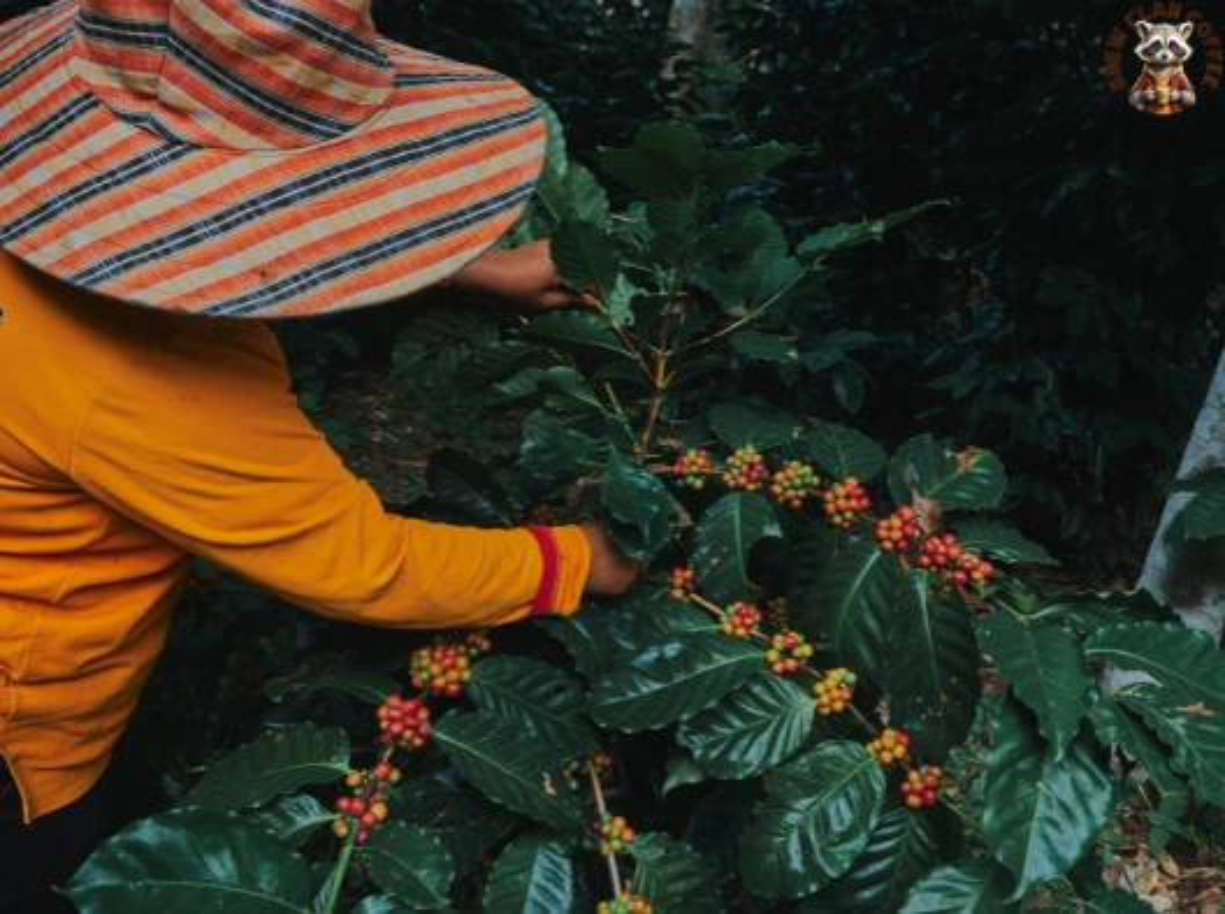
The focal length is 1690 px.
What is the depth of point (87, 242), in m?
1.48
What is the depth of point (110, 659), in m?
1.77
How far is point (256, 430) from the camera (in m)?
1.54
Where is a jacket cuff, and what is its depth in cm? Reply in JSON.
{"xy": [560, 569], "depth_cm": 171.0}
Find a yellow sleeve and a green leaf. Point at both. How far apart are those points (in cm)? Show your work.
Yellow sleeve: pixel (293, 497), depth ≈ 155.0 cm
Green leaf: pixel (1042, 799), depth ≈ 147.2 cm
Offset in the image plane ≈ 71.6 cm
Depth offset = 155.0 - 147.2 = 7.8 cm
Total distance = √(offset in the image plane² + depth offset²) = √(71.6² + 7.8²) = 72.0 cm
